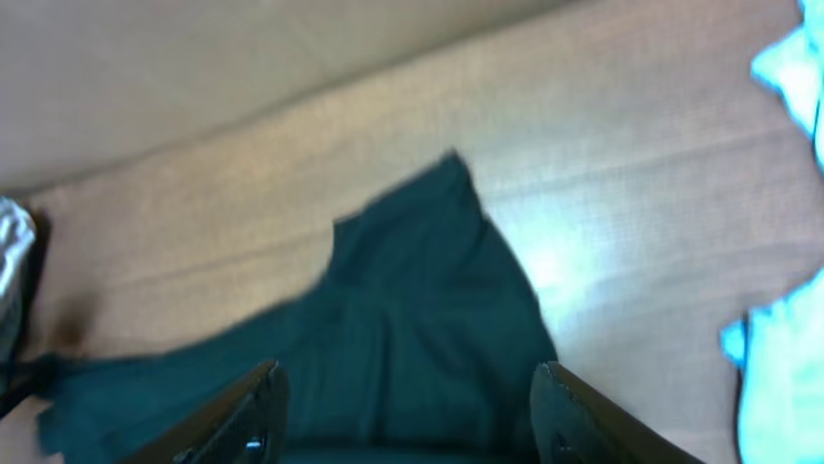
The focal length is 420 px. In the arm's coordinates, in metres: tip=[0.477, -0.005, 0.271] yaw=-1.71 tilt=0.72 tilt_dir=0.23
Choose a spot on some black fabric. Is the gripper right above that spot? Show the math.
Black fabric: pixel (410, 346)
Going straight down, the gripper lands at: (509, 344)
Gap right in the image ≈ -0.088 m
Gap up in the image ≈ -0.002 m
Image right, in the arm's axes = (cos(yaw), sin(yaw)) = (cos(-1.71), sin(-1.71)) = (-0.139, -0.990)
Image up, in the arm's axes = (-sin(yaw), cos(yaw)) = (0.990, -0.139)
Move = gap right × image right + gap up × image up = -0.088 × (-0.139, -0.990) + (-0.002) × (0.990, -0.139) = (0.010, 0.087) m
Target = tip + move = (0.477, -0.005) + (0.010, 0.087) = (0.487, 0.082) m
Distance to move = √(0.010² + 0.087²) = 0.088 m
Lined up (within 0.02 m)? 0.088 ≥ 0.02, so no
